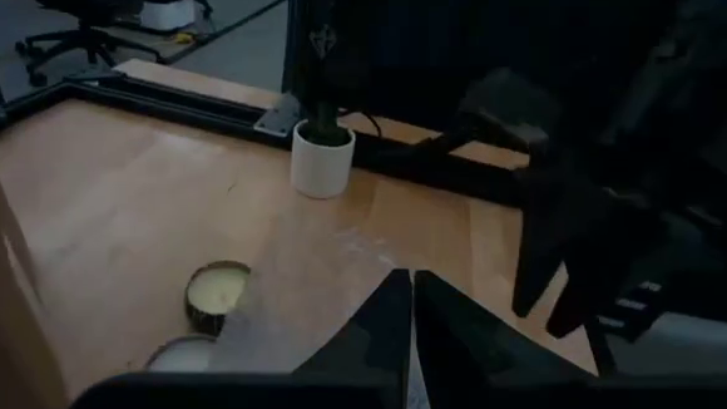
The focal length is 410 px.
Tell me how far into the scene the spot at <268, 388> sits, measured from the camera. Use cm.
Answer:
The spot at <268, 388> sits about 3.3 cm away.
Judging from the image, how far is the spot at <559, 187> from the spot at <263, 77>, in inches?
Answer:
~95.7 in
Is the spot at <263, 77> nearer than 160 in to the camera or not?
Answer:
yes
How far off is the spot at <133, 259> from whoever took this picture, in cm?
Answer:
It's roughly 38.8 cm from the lens.
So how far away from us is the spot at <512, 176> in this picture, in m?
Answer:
Maybe 0.603 m.
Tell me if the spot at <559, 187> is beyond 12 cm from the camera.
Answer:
yes
